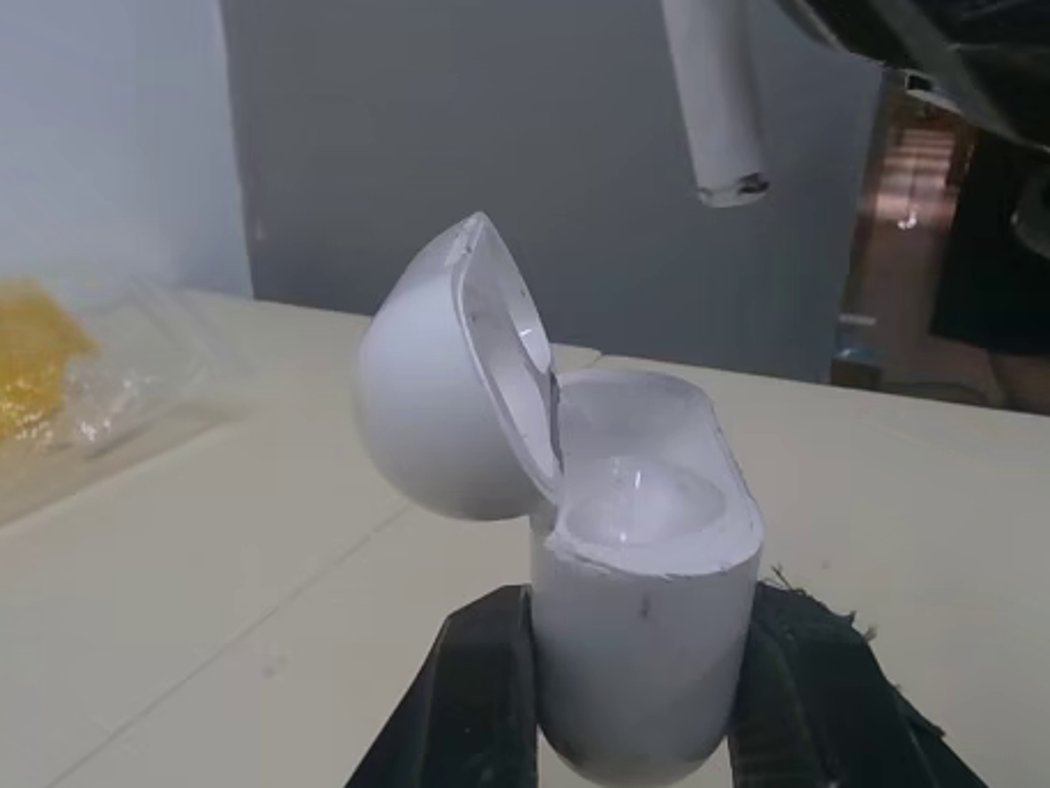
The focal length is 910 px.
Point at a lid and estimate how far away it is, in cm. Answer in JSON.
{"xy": [454, 376], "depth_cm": 7.2}
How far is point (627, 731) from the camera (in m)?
0.081
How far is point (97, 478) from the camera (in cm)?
43.1
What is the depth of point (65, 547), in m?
0.379
